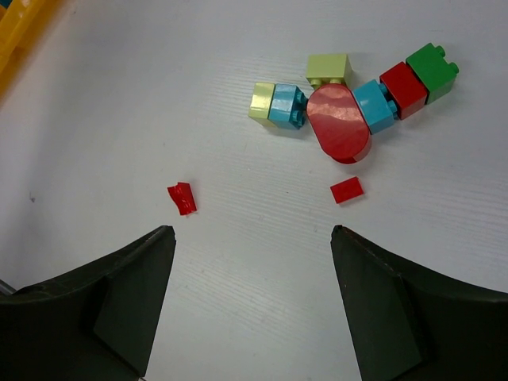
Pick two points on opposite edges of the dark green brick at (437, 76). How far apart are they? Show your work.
Real size ~ 3.8 cm
Edges: (420, 49), (447, 92)
Size in pixels = sqrt((447 - 420)**2 + (92 - 49)**2) = 51 px
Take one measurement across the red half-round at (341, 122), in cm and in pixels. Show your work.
Real size ~ 3.7 cm
Edges: (316, 134), (361, 113)
Size in pixels = sqrt((361 - 316)**2 + (134 - 113)**2) = 50 px
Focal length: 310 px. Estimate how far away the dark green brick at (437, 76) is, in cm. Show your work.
Distance = focal length * real size / size in pixels = 310 * 3.8 / 51 = 23.1 cm
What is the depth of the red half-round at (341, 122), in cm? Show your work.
Distance = focal length * real size / size in pixels = 310 * 3.7 / 50 = 22.9 cm
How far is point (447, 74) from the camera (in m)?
0.215
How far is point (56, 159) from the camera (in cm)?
43.5
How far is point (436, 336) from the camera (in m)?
0.062
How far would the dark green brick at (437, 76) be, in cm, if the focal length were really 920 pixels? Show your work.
Distance = focal length * real size / size in pixels = 920 * 3.8 / 51 = 68.5 cm
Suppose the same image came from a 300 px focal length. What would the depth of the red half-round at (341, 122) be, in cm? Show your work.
Distance = focal length * real size / size in pixels = 300 * 3.7 / 50 = 22.2 cm
